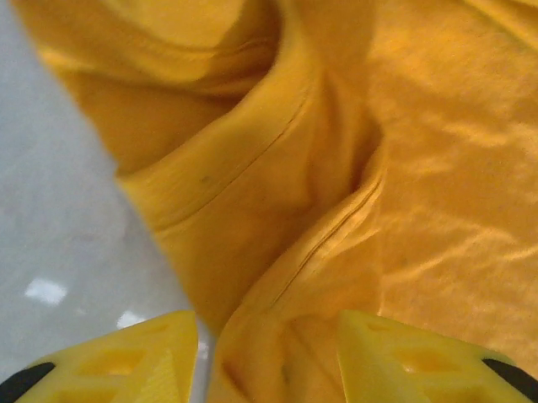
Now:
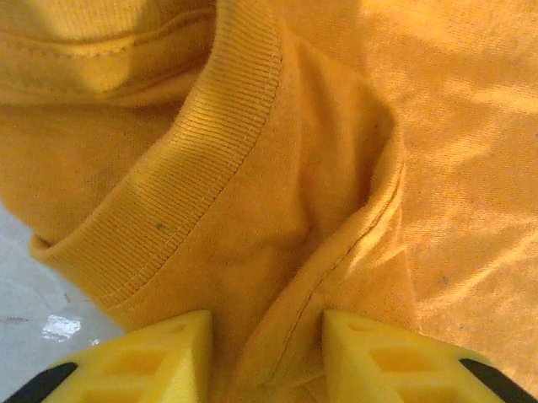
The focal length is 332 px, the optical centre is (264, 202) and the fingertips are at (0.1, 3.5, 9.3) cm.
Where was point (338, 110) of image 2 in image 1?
[344, 121]
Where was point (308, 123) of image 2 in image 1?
[321, 126]
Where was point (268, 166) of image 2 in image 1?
[288, 151]
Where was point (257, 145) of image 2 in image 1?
[284, 135]
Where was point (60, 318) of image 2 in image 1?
[119, 243]
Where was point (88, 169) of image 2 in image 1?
[162, 131]
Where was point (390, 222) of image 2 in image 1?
[373, 207]
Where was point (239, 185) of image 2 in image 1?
[268, 162]
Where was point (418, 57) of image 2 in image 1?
[406, 92]
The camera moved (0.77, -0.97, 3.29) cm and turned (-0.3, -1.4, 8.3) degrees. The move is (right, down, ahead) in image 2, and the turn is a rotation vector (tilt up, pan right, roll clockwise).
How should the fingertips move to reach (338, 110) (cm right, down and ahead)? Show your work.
In image 1: (344, 121)
Lens distortion: small
With the camera's turn undone = (344, 121) rotated by (0.3, 1.4, -8.3) degrees = (340, 107)
Shift in y = 107 - 110 = -3 px, too small to triangulate
Estimated depth: about 8.6 cm
Right of the camera = (x - centre x) * depth / focal length = (338 - 264) * 8.6 / 332 = 1.9 cm
Down from the camera = (y - centre y) * depth / focal length = (110 - 202) * 8.6 / 332 = -2.4 cm
From the fingertips = (right, down, depth) - fingertips = (1.9, -2.4, 8.6) - (0.1, 3.5, 9.3) = (1.8, -5.9, -0.7) cm
Would closing now pinch that exact spot? no
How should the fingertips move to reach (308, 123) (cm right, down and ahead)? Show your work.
In image 1: (321, 126)
Lens distortion: small
With the camera's turn undone = (321, 126) rotated by (0.3, 1.4, -8.3) degrees = (318, 116)
Shift in x = 318 - 308 = 10 px
Pixels from centre = 318 - 264 = 54 px
Depth = (focal length * move right - pixels from centre * move ahead) / shift = (332 * 0.77 - 54 * 3.29) / 10 = (255.64 - 177.66) / 10 = 77.98 / 10 = 7.8 cm
Right of the camera = (x - centre x) * depth / focal length = (308 - 264) * 7.8 / 332 = 1.0 cm
Down from the camera = (y - centre y) * depth / focal length = (123 - 202) * 7.8 / 332 = -1.9 cm
From the fingertips = (right, down, depth) - fingertips = (1.0, -1.9, 7.8) - (0.1, 3.5, 9.3) = (0.9, -5.4, -1.5) cm
Would closing now pinch that exact spot? no
